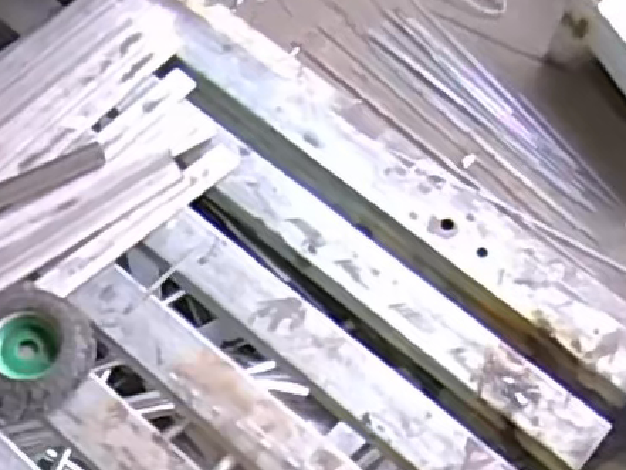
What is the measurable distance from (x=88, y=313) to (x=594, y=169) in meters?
1.065

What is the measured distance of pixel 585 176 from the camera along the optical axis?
1.541 metres

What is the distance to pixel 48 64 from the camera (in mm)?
798

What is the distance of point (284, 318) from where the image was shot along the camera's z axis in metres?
0.715

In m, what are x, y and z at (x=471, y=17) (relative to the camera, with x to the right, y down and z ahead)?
(0.275, -0.375, 1.674)

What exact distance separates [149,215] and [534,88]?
1.063m

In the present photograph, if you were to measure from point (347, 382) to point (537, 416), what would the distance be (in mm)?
144

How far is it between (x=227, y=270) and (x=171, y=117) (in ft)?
0.486

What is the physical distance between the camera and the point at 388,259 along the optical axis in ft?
2.453

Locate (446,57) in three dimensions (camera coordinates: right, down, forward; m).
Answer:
(0.227, -0.301, 1.641)

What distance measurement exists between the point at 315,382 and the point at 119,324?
155 millimetres

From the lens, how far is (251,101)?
80.6 cm

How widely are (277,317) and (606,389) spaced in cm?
26.5

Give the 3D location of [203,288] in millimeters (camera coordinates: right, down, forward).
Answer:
(-87, 44, 728)

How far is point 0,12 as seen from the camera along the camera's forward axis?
83.5 cm

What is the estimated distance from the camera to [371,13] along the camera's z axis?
5.395 feet

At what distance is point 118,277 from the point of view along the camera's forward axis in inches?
28.23

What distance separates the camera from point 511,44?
1.663 m
